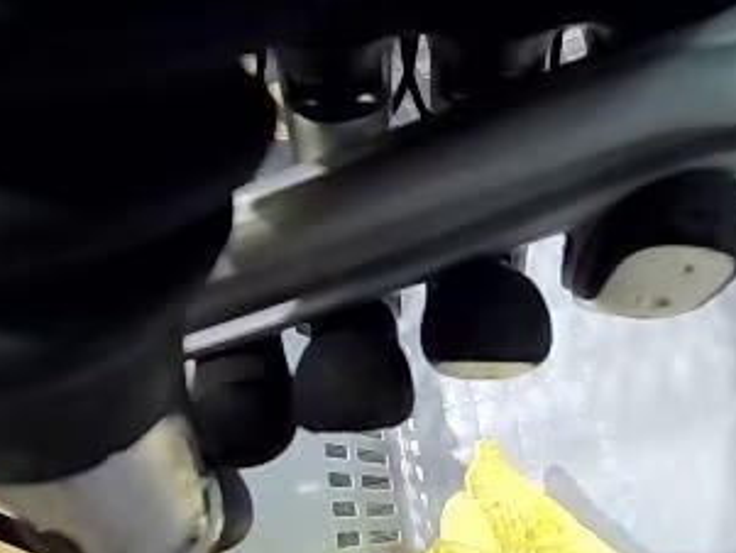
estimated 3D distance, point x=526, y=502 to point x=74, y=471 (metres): 0.271
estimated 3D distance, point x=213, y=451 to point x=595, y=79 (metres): 0.072
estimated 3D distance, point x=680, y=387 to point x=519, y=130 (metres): 0.300
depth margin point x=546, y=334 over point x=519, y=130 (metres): 0.036
